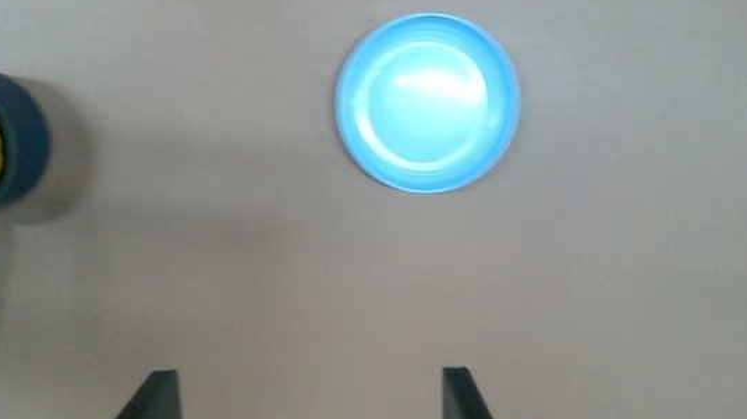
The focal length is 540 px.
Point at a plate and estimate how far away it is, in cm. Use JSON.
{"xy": [428, 88], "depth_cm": 61.0}
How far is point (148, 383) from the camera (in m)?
0.143
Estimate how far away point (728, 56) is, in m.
0.605
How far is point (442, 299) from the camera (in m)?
0.656
